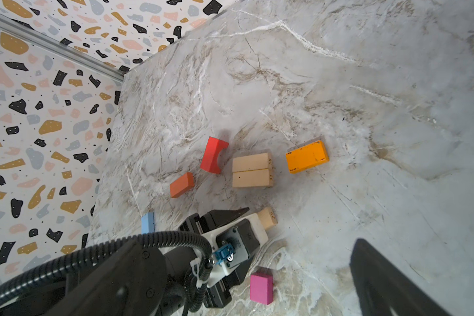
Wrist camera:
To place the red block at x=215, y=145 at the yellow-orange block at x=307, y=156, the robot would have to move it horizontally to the right in the image.
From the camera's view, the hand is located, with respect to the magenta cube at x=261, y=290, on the left.
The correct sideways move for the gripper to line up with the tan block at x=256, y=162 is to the right.
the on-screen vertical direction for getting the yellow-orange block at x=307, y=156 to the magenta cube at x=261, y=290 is down
